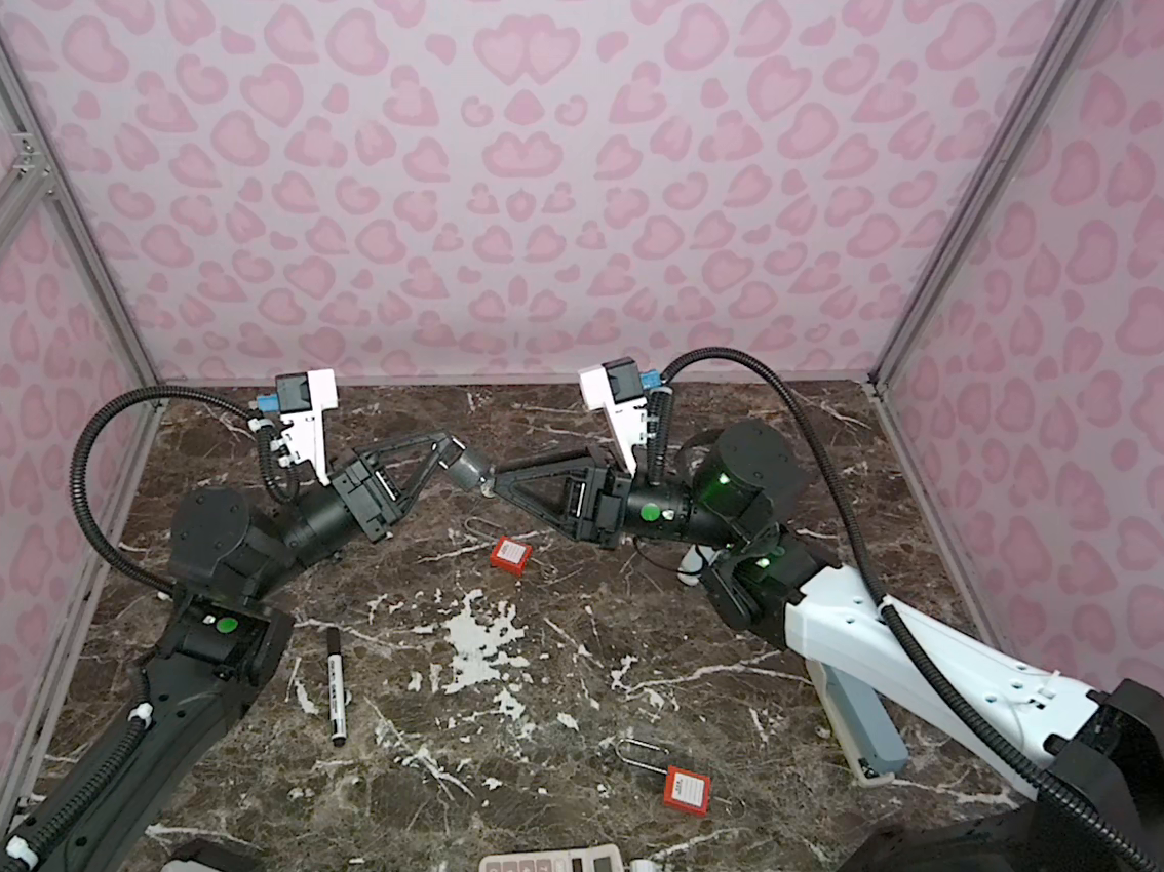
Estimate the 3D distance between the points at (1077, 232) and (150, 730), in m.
1.064
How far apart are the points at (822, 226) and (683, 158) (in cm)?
23.5
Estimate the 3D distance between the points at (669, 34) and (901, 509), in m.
0.696
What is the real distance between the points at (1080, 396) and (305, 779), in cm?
98.2
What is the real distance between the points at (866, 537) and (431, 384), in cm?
66.9
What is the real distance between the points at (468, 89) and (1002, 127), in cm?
65.7
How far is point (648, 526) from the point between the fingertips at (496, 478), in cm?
12.9
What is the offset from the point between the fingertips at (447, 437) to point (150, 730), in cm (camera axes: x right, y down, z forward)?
-18.6, 19.2, -14.6
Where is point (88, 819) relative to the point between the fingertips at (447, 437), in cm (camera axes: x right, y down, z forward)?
-20.0, 22.4, -19.6
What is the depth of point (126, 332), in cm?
116.1
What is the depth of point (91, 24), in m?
0.856
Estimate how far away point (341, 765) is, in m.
0.856
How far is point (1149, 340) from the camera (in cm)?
79.6
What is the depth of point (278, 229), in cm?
106.0
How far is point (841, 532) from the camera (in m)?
1.044
